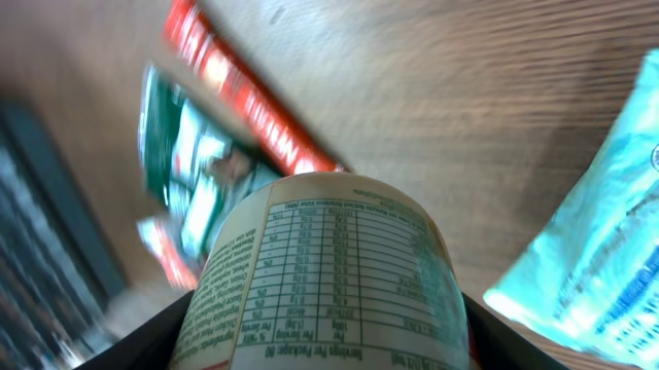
- Can you tell if the point at (87, 179) is more than 1 m away from the camera? Return a boolean.
- False
- Can you tell if the point at (576, 244) is more than 0.1 m away from the camera? Return a boolean.
- True
- Can you tell if the round tub near (330, 261) is more than 0.14 m away from the camera? Return a boolean.
- False
- Can you tell if the point at (217, 151) is more than 0.5 m away from the camera? Return a boolean.
- False
- Can you tell if the point at (49, 273) is more than 0.96 m away from the camera? Return a boolean.
- False
- Can you tell if the point at (379, 249) is more than 0.1 m away from the camera? Return a boolean.
- False
- Tell me the distance between the round tub near (330, 261) and the point at (87, 179). Roughly is fine.
- About 0.45 m
